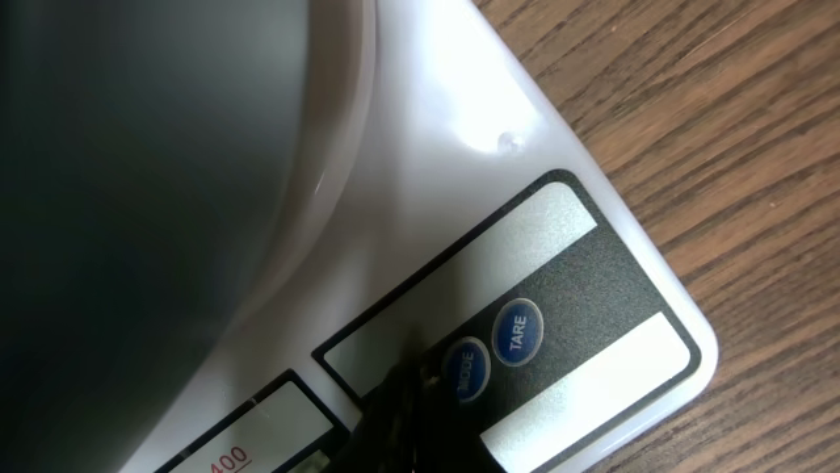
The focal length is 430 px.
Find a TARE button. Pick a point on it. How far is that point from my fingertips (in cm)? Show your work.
Where the fingertips would meet: pixel (417, 388), depth ≈ 9.5 cm
TARE button: pixel (517, 327), depth ≈ 9.2 cm
Forward = object depth − fingertip depth = 9.2 − 9.5 = -0.3 cm
Right of the fingertips ≈ 2.2 cm
Down from the fingertips ≈ -1.4 cm
Straight-line distance = √(forward² + right² + down²) = √((-0.3)² + 2.2² + (-1.4)²) = 2.6 cm
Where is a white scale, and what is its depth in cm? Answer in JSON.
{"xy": [462, 218], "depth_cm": 8.9}
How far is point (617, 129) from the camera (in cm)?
10.5
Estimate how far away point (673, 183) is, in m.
0.10
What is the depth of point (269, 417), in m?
0.10
